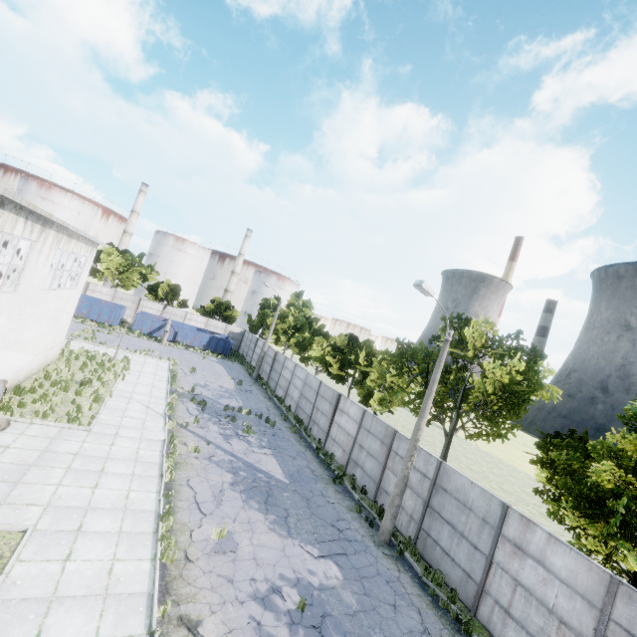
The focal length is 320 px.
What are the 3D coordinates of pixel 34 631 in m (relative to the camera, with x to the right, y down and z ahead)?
(-5.46, 6.01, 6.12)

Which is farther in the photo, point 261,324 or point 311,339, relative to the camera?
point 261,324

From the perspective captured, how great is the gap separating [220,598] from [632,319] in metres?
93.5

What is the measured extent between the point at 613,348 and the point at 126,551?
304 ft

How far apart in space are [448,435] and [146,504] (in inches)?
582

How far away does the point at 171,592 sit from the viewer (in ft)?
25.6

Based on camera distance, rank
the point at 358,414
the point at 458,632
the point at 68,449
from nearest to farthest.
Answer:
the point at 458,632 → the point at 68,449 → the point at 358,414

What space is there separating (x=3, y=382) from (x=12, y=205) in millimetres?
5824

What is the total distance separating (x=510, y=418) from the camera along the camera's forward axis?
14.5m

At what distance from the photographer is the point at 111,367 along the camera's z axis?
2091 cm

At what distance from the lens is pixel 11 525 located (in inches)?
314

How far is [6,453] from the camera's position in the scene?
34.9 feet

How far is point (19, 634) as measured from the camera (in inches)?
236

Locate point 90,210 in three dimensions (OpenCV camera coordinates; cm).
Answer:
(-4837, -2287, 6744)

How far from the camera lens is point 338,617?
8664 mm

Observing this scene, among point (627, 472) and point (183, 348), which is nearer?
point (627, 472)

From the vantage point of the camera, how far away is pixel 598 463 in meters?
10.9

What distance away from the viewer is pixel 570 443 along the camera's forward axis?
13734 millimetres

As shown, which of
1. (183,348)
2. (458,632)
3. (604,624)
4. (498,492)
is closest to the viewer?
(604,624)

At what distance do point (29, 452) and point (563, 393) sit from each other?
92.0 meters

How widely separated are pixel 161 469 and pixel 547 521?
80.8 ft

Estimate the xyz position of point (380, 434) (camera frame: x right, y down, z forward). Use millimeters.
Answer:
(3271, 6098, 16750)
